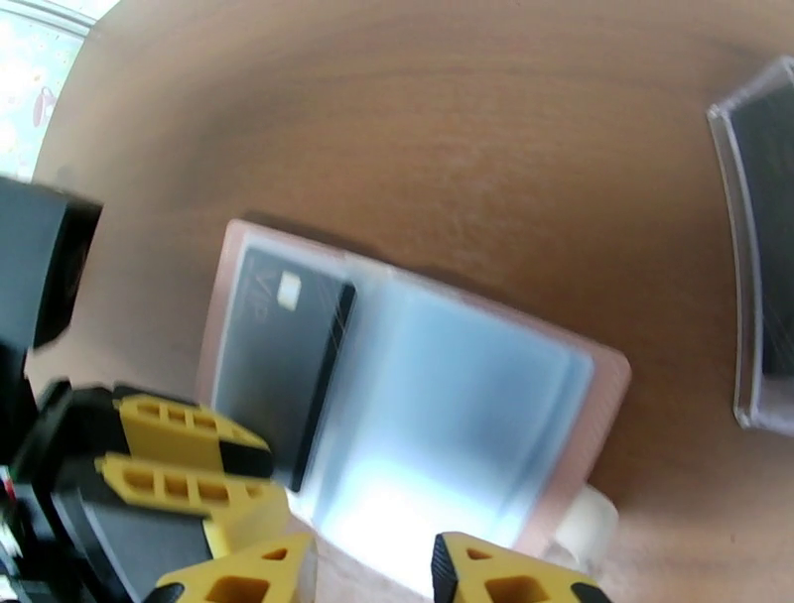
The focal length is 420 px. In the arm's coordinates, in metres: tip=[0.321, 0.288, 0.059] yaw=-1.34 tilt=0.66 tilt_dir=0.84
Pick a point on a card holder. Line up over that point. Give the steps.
Card holder: at (595, 397)
Going straight down, the gripper lands at: (448, 489)
Error right in the picture ≈ 0.046 m
Error up in the picture ≈ 0.029 m
Picture right, in the arm's axes = (cos(yaw), sin(yaw)) = (cos(-1.34), sin(-1.34)) = (0.229, -0.973)
Picture up, in the arm's axes = (-sin(yaw), cos(yaw)) = (0.973, 0.229)
Move = error right × picture right + error up × picture up = 0.046 × (0.229, -0.973) + 0.029 × (0.973, 0.229) = (0.039, -0.038) m
New position = tip + move = (0.321, 0.288) + (0.039, -0.038) = (0.360, 0.250) m
Length of the move = √(0.039² + (-0.038)²) = 0.054 m
Lined up to begin with (within 0.02 m)? 0.054 ≥ 0.02, so no
